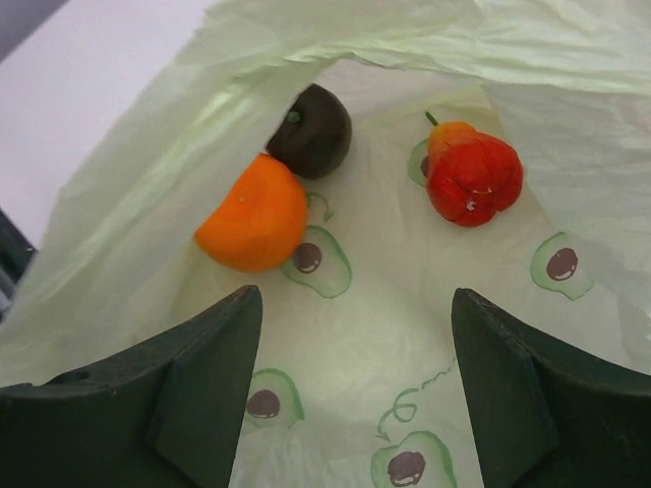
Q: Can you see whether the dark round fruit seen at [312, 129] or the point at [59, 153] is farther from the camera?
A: the point at [59, 153]
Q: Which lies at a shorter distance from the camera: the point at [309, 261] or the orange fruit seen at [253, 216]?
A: the orange fruit seen at [253, 216]
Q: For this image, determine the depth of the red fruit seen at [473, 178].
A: 268 mm
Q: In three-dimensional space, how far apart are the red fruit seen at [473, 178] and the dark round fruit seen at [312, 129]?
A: 107 mm
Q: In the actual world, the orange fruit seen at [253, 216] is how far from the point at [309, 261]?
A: 61 mm
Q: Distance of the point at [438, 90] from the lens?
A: 333 mm
